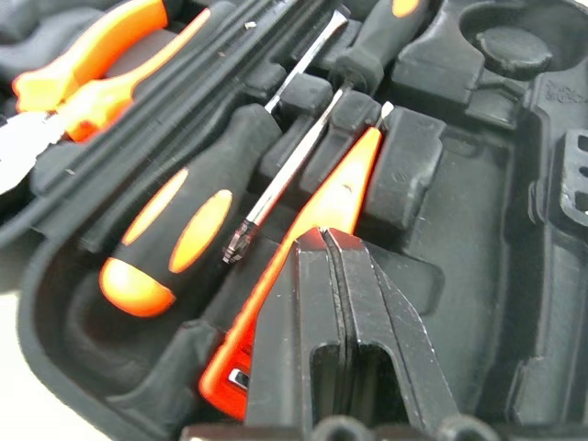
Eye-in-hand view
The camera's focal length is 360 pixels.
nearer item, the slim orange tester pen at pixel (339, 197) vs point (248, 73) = the slim orange tester pen at pixel (339, 197)
